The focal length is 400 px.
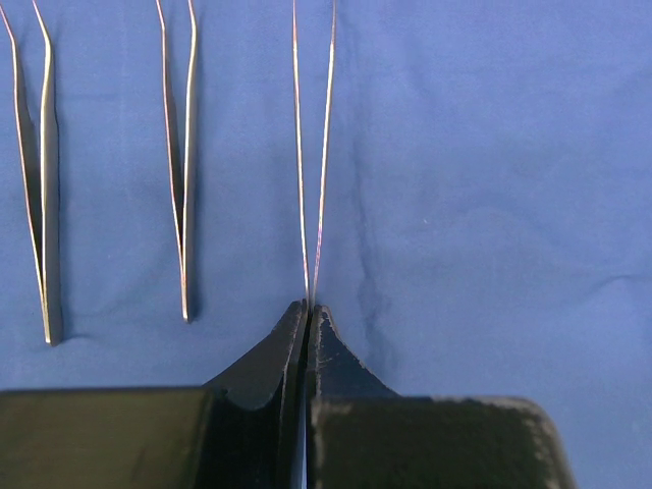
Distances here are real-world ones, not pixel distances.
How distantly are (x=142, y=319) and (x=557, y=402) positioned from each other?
173 mm

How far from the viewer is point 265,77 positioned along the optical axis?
0.475ft

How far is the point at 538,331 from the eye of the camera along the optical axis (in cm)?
16.2

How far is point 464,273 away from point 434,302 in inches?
0.64

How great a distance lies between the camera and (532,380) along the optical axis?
165mm

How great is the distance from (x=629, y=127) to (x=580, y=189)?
1.21 inches

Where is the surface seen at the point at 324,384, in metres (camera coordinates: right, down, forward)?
(-0.002, 0.026, 0.076)

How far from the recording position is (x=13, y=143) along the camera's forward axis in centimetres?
14.1

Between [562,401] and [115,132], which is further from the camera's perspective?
[562,401]

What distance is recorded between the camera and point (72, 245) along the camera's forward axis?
14.7 centimetres

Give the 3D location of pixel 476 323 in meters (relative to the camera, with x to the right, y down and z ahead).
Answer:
(0.058, 0.031, 0.160)

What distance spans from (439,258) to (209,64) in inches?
4.44

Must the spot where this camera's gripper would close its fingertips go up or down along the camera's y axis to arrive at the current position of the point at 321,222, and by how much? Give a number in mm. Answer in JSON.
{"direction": "up", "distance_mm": 34}

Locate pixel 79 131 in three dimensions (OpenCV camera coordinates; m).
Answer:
(-0.092, -0.042, 0.143)

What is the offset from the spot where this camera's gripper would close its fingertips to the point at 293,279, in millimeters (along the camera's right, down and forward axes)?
(-7, -12, 5)

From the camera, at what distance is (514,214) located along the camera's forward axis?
0.513 feet

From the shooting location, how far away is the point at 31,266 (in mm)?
146

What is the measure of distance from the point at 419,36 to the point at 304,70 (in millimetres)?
45

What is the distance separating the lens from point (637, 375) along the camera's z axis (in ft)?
0.550

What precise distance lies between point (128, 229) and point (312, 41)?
97mm

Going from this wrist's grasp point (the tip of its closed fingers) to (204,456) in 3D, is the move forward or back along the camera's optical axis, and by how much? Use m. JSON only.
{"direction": "back", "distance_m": 0.114}

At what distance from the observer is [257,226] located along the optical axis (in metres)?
0.150

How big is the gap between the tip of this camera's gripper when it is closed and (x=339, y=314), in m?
0.014
